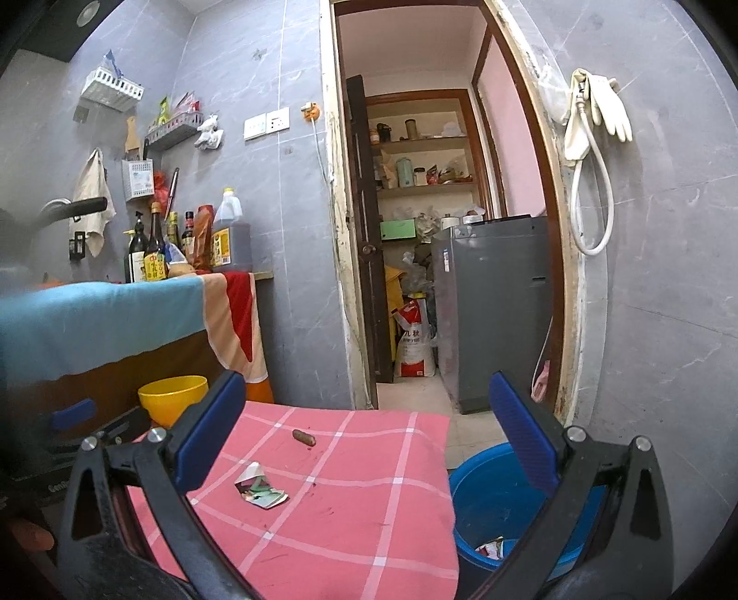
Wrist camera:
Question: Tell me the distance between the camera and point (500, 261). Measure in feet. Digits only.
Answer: 3.5

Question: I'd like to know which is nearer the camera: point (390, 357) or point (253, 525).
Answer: point (253, 525)

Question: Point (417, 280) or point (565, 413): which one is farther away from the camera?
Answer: point (417, 280)

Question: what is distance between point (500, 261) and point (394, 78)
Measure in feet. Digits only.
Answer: 5.8

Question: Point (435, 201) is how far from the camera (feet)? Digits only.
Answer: 6.5

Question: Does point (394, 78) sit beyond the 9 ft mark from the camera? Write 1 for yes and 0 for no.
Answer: 0

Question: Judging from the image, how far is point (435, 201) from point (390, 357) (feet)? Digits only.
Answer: 3.8

